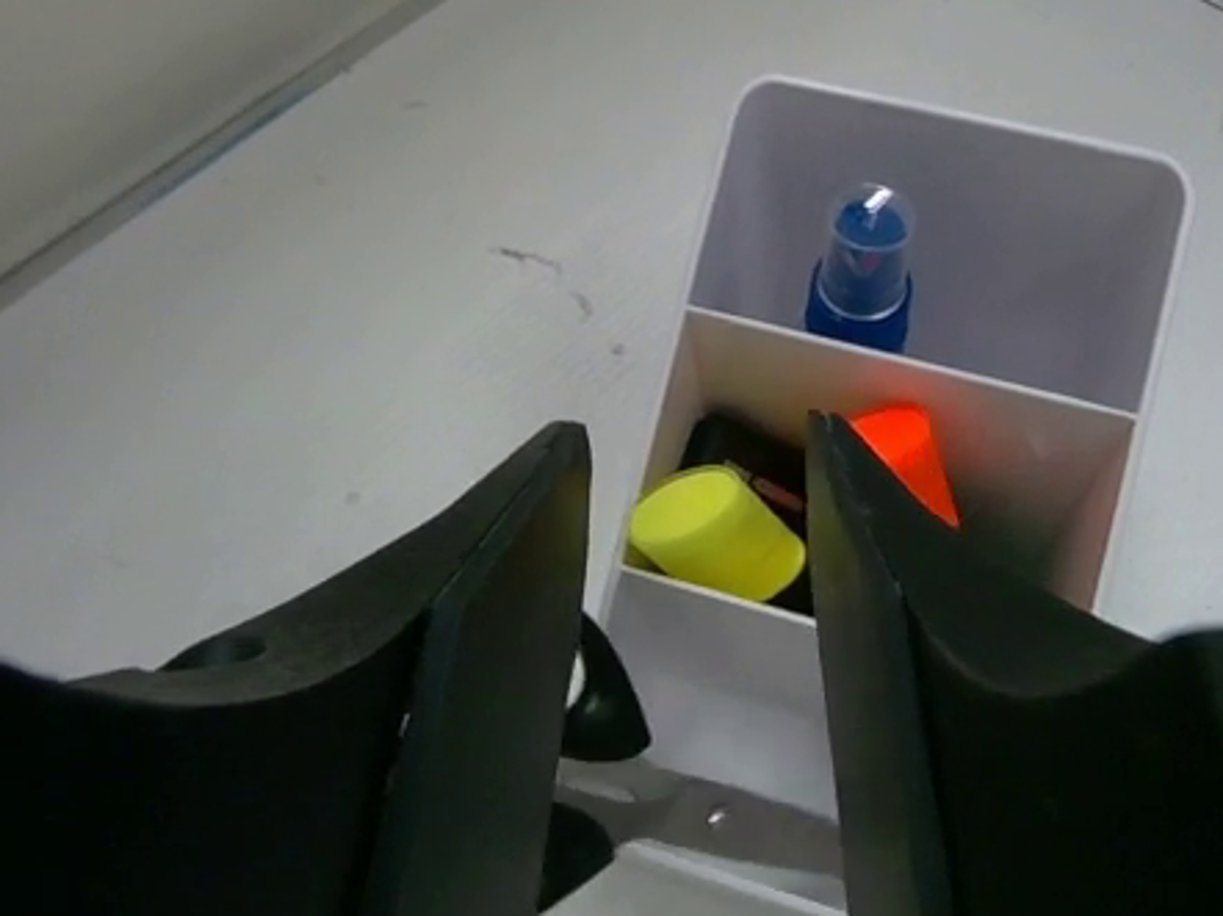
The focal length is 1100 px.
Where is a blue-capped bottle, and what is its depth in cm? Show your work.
Location: (861, 286)
Edge pixels: (823, 257), (908, 271)
Apparent span = sqrt((908 - 823)^2 + (271 - 257)^2) = 86 px
True span: about 1.8 cm
Depth = focal length * true span / apparent span = 1100 * 1.8 / 86 = 23.0 cm
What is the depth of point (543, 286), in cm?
37.0
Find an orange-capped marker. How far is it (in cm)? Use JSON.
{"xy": [900, 433], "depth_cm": 22.7}
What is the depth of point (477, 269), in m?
0.374
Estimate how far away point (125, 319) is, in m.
0.369
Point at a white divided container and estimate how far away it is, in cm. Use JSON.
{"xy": [1047, 236], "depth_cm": 23.6}
